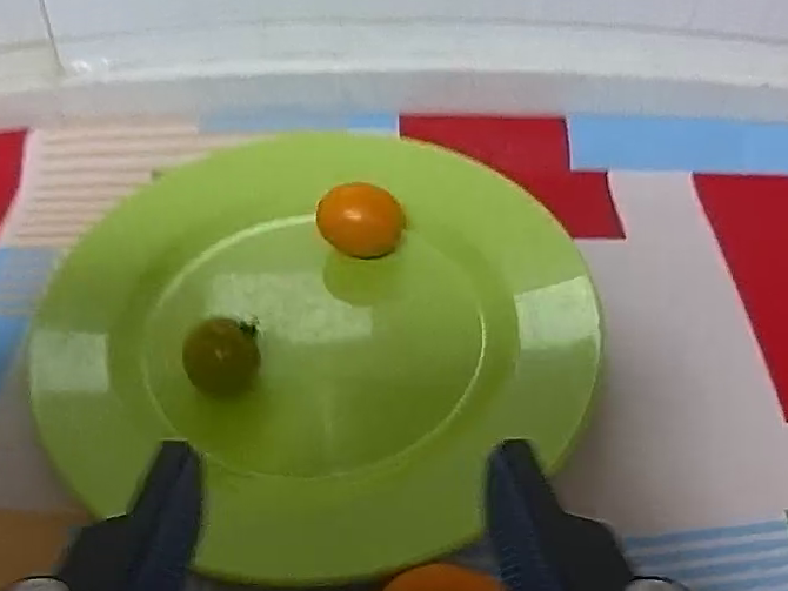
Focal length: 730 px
**For my lab report, what is the width of the green fruit near column 218, row 356?
Options: 0.7 in | 1.1 in**
1.1 in

**Find the true width of the small orange fruit near column 358, row 220.
Options: 0.4 in | 2.9 in | 0.8 in | 1.5 in**
1.5 in

**In the actual world, the green plate near column 546, row 324 is how far from the small orange fruit near column 358, row 220?
Options: 3.4 in | 1.3 in | 2.1 in**
3.4 in

